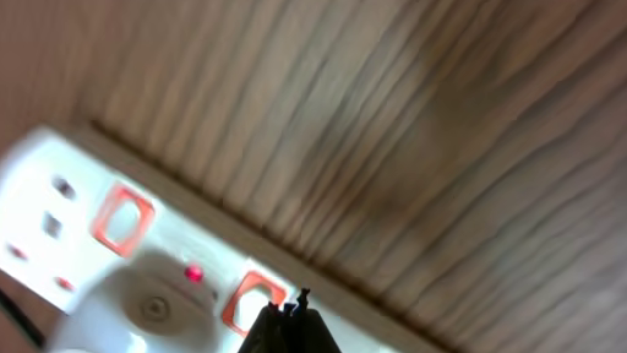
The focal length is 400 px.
How far does the small red light at column 194, row 273 lie from the point of view of this shot? Write 'none' for anything that's not in the picture.
=> approx. 134 millimetres
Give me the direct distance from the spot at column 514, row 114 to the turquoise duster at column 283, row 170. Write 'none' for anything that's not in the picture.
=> none
Please report the distance between the lens and the spot at column 450, row 185.
=> approx. 132 millimetres
Depth to the strip at column 58, row 196, please. Write 'none' for anything that's not in the picture.
=> approx. 133 millimetres
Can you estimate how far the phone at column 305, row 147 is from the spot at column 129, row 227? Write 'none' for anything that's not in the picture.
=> none
